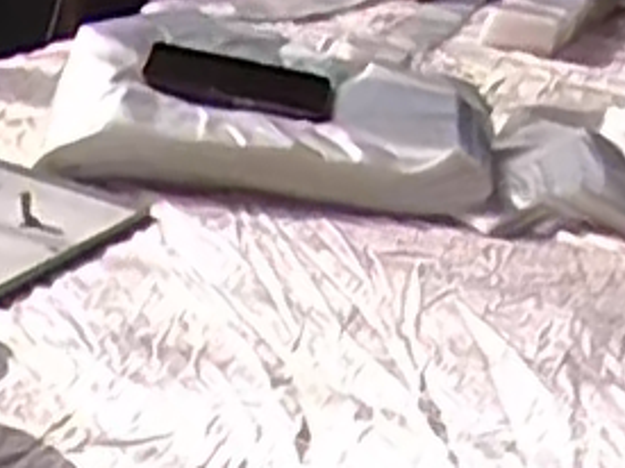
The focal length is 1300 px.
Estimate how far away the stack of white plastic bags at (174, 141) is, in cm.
113.5
